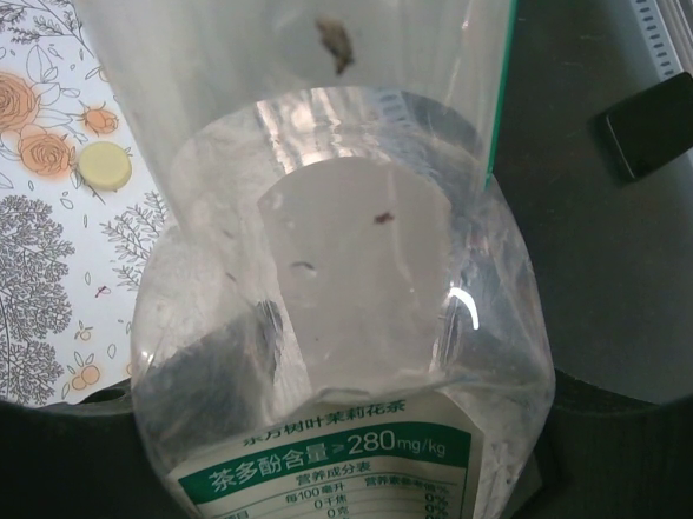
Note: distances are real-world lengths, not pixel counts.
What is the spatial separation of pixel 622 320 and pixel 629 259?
6.5 cm

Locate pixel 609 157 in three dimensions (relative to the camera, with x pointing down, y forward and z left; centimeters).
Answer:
(-10.7, 47.3, -27.5)

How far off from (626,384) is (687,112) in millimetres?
317

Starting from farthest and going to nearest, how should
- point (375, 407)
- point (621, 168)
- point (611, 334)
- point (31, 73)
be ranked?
point (621, 168) → point (611, 334) → point (31, 73) → point (375, 407)

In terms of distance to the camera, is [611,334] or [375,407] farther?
[611,334]

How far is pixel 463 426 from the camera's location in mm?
79

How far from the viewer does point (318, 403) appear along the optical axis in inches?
2.97

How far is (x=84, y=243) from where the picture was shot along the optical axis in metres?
0.293

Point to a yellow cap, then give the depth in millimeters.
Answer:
(105, 165), 299 millimeters

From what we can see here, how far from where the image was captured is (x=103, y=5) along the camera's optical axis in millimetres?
306

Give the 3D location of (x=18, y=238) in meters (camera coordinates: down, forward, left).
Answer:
(-0.013, 0.280, 0.199)

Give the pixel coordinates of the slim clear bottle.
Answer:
[336, 324]

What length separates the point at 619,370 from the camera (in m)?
0.442

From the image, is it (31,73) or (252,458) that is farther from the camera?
(31,73)

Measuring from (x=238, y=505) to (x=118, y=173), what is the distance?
0.272 m

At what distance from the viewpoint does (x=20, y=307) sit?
0.908 feet

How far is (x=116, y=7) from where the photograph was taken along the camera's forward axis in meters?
0.304

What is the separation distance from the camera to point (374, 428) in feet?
0.254

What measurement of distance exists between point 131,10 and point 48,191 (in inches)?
5.13
